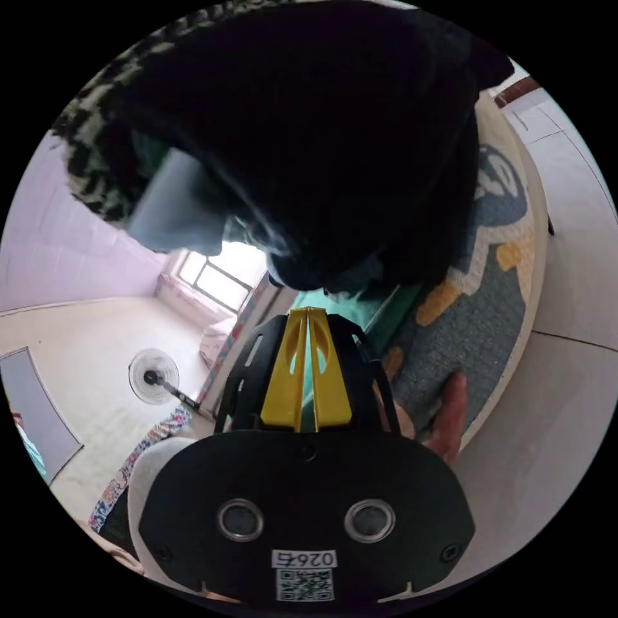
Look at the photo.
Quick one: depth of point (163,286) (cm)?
About 363.9 centimetres from the camera.
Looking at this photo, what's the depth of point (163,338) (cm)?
About 264.8 centimetres.
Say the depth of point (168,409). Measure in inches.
59.7 inches or so.
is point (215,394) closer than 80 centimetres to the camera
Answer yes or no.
no
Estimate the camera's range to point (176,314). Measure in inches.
That's 143.6 inches.
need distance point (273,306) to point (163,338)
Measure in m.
approx 2.504 metres
